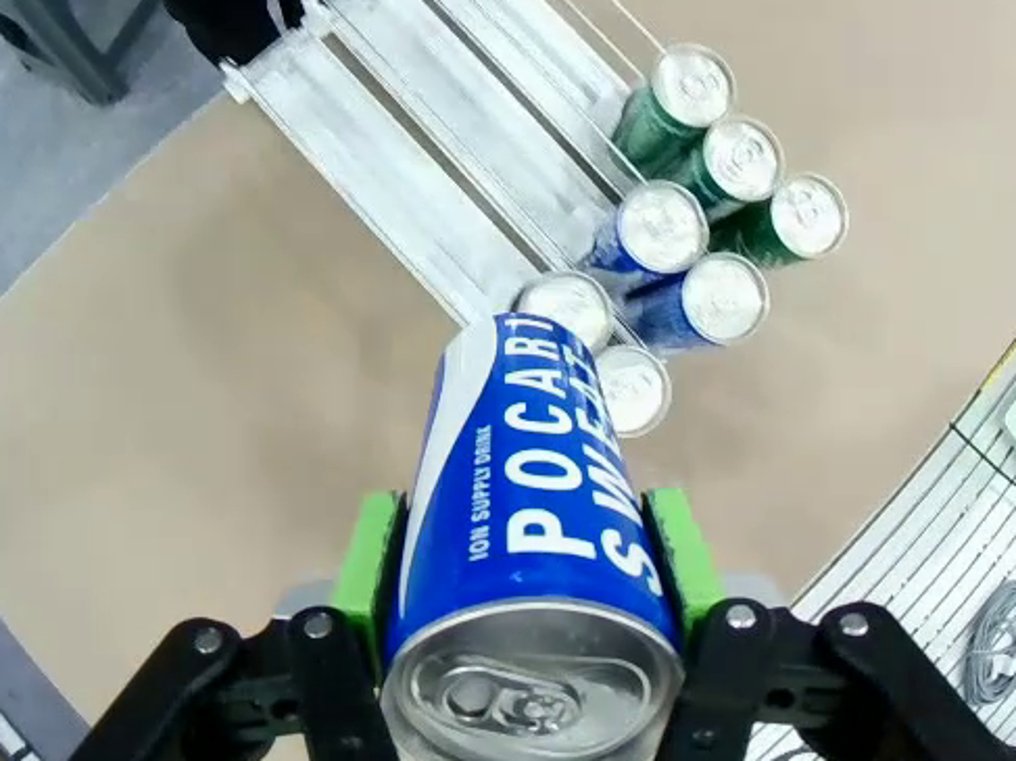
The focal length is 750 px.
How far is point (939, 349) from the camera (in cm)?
58.2
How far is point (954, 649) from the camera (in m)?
0.695
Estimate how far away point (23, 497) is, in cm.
48.2
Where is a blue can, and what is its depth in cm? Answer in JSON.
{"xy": [533, 661], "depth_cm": 10.7}
